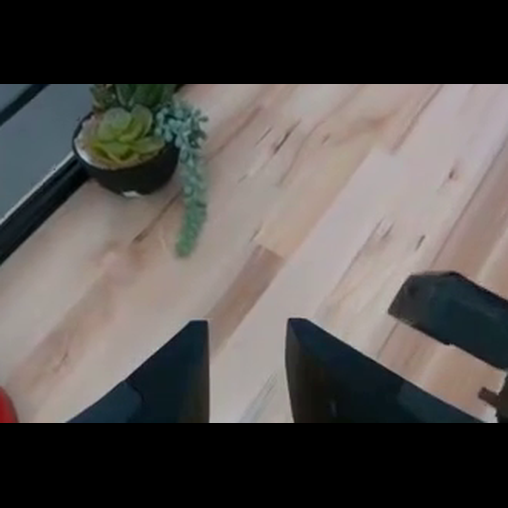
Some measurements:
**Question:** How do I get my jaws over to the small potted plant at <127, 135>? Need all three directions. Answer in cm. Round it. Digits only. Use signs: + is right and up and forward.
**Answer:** (-8, +1, +34)

